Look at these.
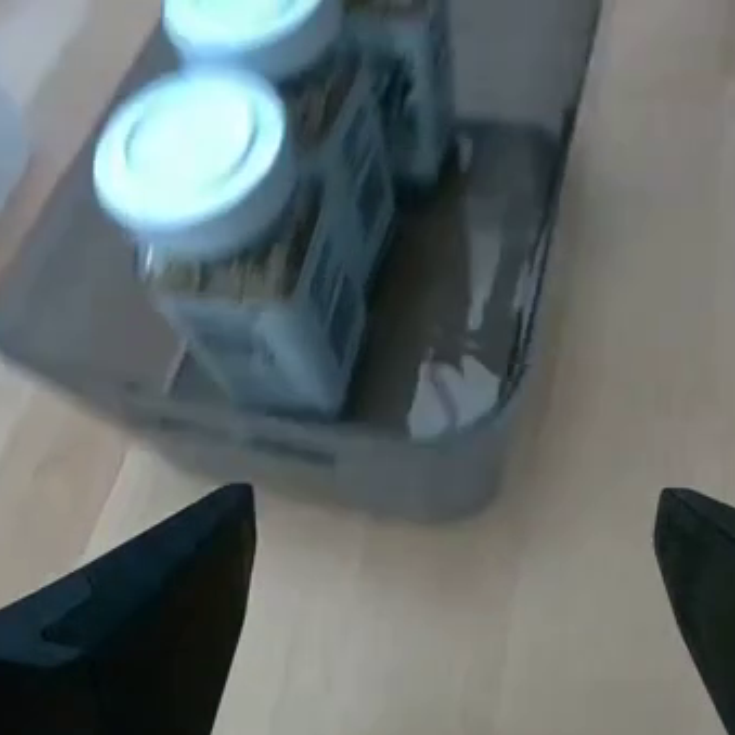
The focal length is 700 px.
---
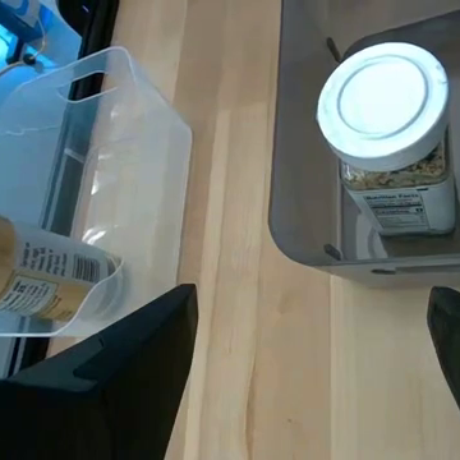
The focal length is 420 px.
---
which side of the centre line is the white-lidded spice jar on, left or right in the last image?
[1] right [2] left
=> 1
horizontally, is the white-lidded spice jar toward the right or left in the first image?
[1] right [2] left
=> 2
